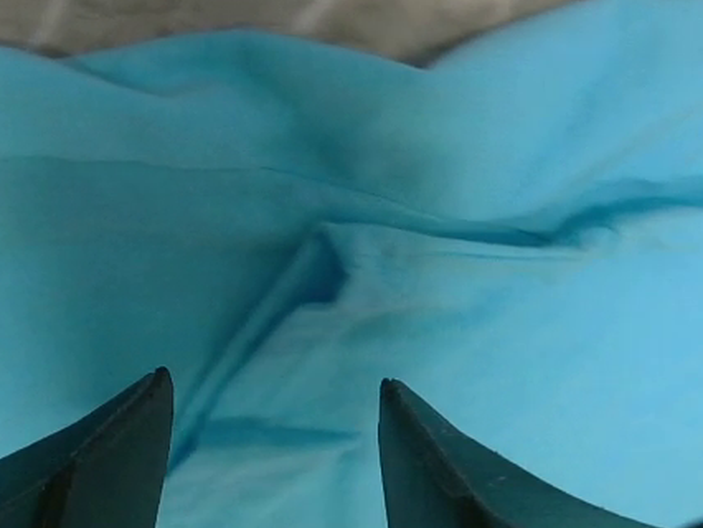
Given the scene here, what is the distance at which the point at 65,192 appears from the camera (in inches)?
5.03

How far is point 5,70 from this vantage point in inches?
4.42

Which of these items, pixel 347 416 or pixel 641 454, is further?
pixel 641 454

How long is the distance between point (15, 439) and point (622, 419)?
21.1 cm

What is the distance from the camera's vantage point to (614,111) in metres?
0.173

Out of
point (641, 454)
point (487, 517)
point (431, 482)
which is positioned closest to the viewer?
point (487, 517)

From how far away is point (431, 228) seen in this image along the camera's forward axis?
0.542 feet

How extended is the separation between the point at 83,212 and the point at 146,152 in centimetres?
1.8

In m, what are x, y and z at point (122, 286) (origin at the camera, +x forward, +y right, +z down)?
(0.144, -0.052, 0.005)

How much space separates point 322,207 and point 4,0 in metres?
0.076

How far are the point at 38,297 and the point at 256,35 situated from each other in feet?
0.240

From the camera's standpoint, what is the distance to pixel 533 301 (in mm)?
202

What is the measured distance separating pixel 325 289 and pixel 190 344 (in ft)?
0.120

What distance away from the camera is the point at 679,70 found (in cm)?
17.6

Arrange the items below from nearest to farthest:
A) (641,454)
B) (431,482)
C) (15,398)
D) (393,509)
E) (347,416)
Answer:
(431,482), (393,509), (15,398), (347,416), (641,454)

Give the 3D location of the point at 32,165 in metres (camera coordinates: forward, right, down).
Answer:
(0.122, -0.062, -0.019)

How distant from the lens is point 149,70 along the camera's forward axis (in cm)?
12.8

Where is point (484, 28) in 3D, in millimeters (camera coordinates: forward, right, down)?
(159, 31, -55)

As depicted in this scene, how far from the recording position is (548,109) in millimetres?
165

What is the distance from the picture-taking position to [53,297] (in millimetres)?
139

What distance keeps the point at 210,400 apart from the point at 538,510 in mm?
110

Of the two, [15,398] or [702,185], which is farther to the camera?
[702,185]

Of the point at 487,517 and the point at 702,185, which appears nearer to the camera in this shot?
the point at 487,517
